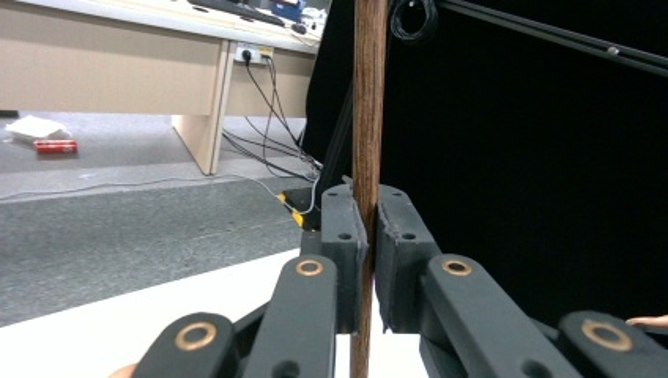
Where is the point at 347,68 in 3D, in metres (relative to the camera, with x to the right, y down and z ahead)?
(0.061, -0.514, 1.450)

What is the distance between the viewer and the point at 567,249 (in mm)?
1012

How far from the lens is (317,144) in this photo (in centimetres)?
173.2

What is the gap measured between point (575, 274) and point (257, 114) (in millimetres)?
1465

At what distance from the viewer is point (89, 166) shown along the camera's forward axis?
1.553m

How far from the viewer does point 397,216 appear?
90mm

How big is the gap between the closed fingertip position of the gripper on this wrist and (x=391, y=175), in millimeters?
1375

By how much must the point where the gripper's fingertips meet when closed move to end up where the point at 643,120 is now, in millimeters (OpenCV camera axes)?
(776, -182, 743)

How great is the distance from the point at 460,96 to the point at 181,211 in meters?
1.218

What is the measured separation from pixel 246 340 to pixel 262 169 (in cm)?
196.4

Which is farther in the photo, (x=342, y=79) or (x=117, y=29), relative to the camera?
(x=342, y=79)

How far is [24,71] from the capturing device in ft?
3.675

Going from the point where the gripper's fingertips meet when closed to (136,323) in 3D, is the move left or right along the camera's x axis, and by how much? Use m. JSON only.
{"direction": "left", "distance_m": 0.212}

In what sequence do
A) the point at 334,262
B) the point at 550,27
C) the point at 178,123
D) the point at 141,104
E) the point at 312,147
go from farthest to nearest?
the point at 178,123 > the point at 312,147 > the point at 141,104 > the point at 550,27 > the point at 334,262

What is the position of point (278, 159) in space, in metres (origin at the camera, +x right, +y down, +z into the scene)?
(-0.345, -0.185, 2.145)

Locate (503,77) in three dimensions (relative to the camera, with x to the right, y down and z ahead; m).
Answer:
(0.537, -0.351, 1.069)

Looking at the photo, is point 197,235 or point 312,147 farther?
point 312,147

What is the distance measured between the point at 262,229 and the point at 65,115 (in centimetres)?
132.6

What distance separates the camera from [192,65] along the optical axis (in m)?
1.415

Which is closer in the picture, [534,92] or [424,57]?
[534,92]

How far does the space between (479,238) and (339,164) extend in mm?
697

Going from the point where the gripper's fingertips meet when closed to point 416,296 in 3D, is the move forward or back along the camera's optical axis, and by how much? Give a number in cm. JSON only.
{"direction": "back", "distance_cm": 3.4}

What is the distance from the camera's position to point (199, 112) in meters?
1.566

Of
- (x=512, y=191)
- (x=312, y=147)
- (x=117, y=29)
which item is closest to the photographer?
(x=512, y=191)

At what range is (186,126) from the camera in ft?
6.255

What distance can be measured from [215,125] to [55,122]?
82.5 centimetres

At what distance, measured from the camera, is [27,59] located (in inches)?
43.51
